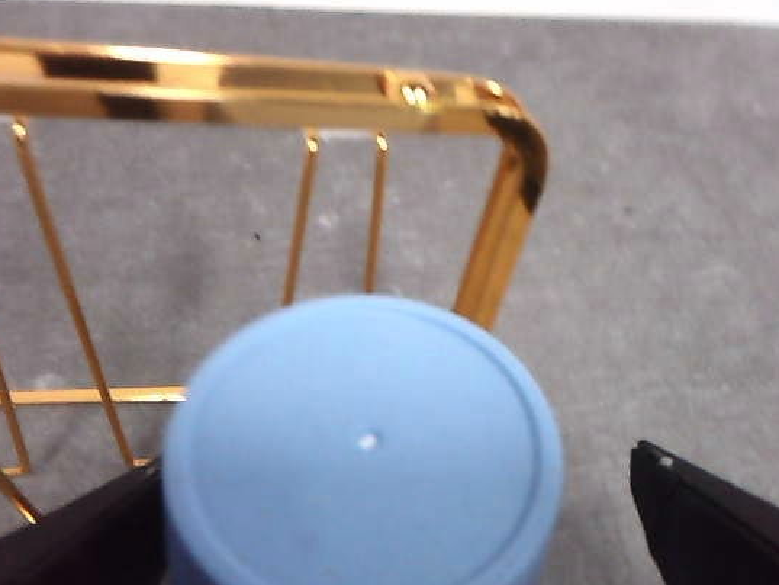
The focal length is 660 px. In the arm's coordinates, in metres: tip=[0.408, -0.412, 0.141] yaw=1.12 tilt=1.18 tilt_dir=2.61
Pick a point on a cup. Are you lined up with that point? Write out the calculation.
Cup: pixel (364, 449)
Going straight down, the gripper lands at: (410, 466)
Offset right in the image ≈ -0.012 m
Offset up in the image ≈ -0.018 m, ignoring height (the point only appears above the landing spot because of the viewpoint)
Image right, in the arm's axes = (cos(yaw), sin(yaw)) = (cos(1.12), sin(1.12)) = (0.436, 0.900)
Image up, in the arm's axes = (-sin(yaw), cos(yaw)) = (-0.900, 0.436)
Move = offset right × image right + offset up × image up = -0.012 × (0.436, 0.900) + (-0.018) × (-0.900, 0.436) = (0.011, -0.019) m
Goal = tip + move = (0.408, -0.412) + (0.011, -0.019) = (0.419, -0.431) m
Distance to move = √(0.011² + (-0.019)²) = 0.022 m
Lined up (within 0.02 m)? 0.022 ≥ 0.02, so no
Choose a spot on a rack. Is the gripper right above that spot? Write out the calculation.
Rack: pixel (228, 93)
Going straight down, the gripper lands at: (410, 466)
Offset right in the image ≈ -0.042 m
Offset up in the image ≈ 0.031 m
Image right, in the arm's axes = (cos(yaw), sin(yaw)) = (cos(1.12), sin(1.12)) = (0.436, 0.900)
Image up, in the arm's axes = (-sin(yaw), cos(yaw)) = (-0.900, 0.436)
Move = offset right × image right + offset up × image up = -0.042 × (0.436, 0.900) + 0.031 × (-0.900, 0.436) = (-0.046, -0.024) m
Goal = tip + move = (0.408, -0.412) + (-0.046, -0.024) = (0.362, -0.436) m
Distance to move = √((-0.046)² + (-0.024)²) = 0.052 m
Lined up (within 0.02 m)? 0.052 ≥ 0.02, so no
